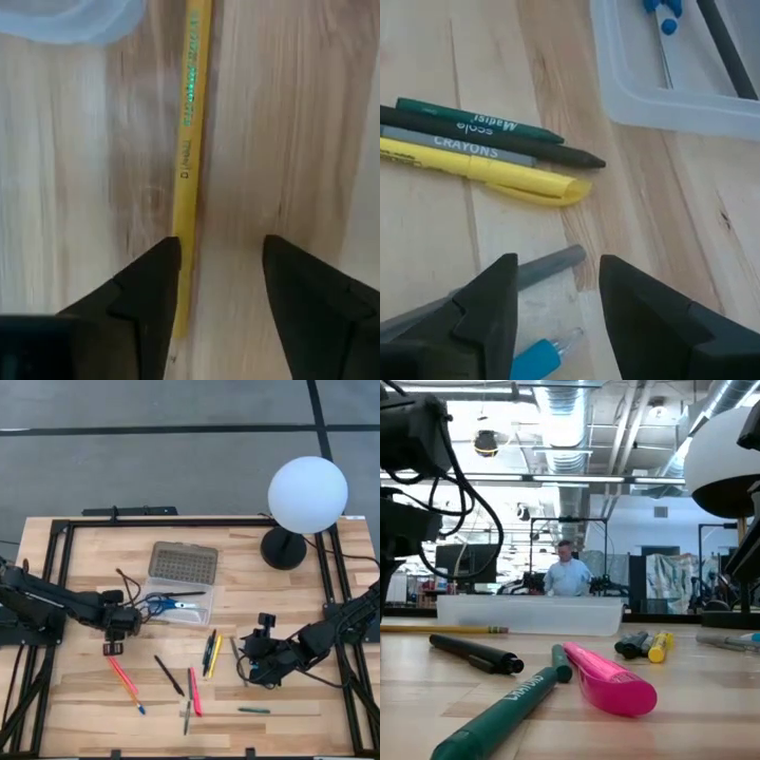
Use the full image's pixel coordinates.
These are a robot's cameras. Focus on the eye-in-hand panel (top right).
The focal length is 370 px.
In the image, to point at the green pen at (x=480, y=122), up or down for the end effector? In my own camera frame, to point at the green pen at (x=480, y=122) I have to go up.
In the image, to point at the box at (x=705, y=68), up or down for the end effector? In my own camera frame, to point at the box at (x=705, y=68) I have to go up.
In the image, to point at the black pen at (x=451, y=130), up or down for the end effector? In my own camera frame, to point at the black pen at (x=451, y=130) I have to go up.
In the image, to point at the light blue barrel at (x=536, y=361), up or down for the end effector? In my own camera frame, to point at the light blue barrel at (x=536, y=361) I have to go down.
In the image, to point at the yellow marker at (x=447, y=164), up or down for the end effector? In my own camera frame, to point at the yellow marker at (x=447, y=164) I have to go up.
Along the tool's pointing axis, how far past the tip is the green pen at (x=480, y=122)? Moving straight along its axis, the tool tip reaches the level of the green pen at (x=480, y=122) after 94 mm.
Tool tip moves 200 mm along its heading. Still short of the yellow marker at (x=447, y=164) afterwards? No.
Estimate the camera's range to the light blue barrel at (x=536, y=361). Relative to the camera, the light blue barrel at (x=536, y=361) sits at a depth of 149 mm.
